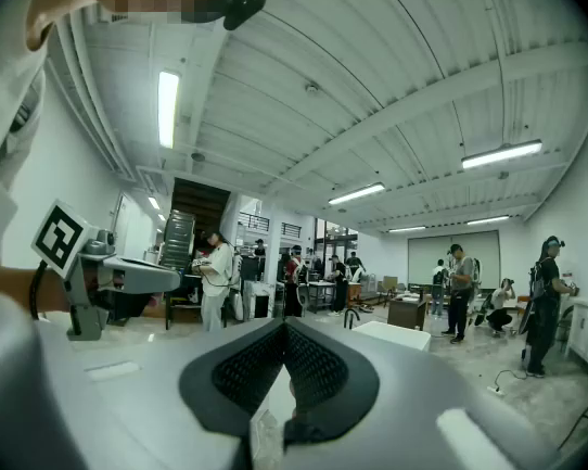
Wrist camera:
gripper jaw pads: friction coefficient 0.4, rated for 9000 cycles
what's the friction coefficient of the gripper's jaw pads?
the jaw pads have a friction coefficient of 0.4.
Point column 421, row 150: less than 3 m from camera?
yes
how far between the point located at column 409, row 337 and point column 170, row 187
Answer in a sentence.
A straight line from the point located at column 409, row 337 to point column 170, row 187 would be 4.77 m long.
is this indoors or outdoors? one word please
indoors
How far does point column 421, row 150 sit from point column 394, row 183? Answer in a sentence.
The distance of point column 394, row 183 from point column 421, row 150 is about 1.03 m.
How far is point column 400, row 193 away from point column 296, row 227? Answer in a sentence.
distance from point column 400, row 193 to point column 296, row 227 is roughly 3.24 m
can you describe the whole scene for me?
it's a wide fisheye view of a big white room with a ribbed ceiling and long strip lights, with a dark gripper in the foreground. several people are standing or crouching around the room, some near tables. there's a square black and white marker on the left and a dark staircase further back.
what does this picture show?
a gripper's view of a bright indoor workspace with several people spread around the room.
